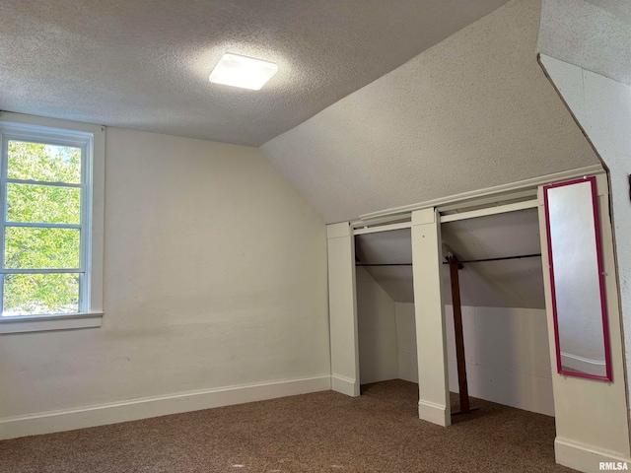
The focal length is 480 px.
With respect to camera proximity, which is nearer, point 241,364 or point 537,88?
point 537,88

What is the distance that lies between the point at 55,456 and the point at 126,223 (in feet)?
6.11

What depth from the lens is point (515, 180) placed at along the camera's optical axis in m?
3.22

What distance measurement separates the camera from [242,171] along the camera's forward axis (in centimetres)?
479

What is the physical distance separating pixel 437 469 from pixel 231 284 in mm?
2509

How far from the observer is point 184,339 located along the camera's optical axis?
4.38m

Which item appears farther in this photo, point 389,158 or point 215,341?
point 215,341

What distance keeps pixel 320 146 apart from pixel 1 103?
2.50 m

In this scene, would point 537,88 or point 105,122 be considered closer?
point 537,88

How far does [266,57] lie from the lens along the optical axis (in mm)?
2934

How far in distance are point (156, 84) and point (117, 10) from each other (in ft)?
3.01

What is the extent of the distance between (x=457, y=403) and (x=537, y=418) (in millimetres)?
702

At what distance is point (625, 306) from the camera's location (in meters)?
2.72

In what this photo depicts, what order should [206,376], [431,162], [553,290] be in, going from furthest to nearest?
[206,376]
[431,162]
[553,290]

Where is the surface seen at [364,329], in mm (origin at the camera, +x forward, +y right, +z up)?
(5312, 538, -1027)

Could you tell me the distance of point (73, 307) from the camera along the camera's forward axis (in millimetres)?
4023

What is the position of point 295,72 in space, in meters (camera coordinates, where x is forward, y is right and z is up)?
(3.15, -0.13, 1.07)

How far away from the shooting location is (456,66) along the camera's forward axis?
9.30 feet

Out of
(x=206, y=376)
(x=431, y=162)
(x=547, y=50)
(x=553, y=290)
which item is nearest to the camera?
(x=547, y=50)

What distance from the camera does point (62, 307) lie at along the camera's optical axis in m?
3.98

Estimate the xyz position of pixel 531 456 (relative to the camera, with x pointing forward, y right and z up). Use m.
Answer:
(3.08, 1.38, -1.41)

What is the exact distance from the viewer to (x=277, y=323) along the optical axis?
485cm

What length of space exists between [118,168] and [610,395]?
3.98 metres
